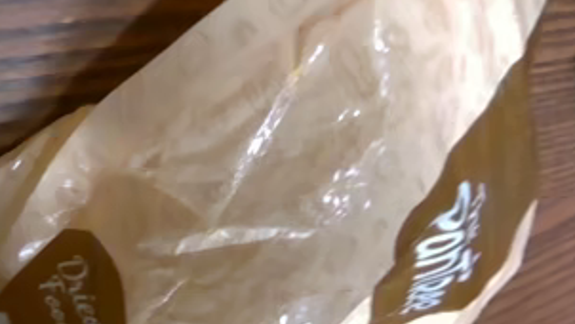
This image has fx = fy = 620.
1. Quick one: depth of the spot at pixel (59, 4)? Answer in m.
0.092 m.
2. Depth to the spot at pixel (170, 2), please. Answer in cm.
10.1 cm.
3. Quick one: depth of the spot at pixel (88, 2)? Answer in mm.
94 mm.
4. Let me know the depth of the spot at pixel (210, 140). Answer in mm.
98 mm.
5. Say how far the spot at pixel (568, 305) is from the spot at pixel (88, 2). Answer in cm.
22.1 cm.
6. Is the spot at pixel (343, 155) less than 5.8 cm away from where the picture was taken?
No.
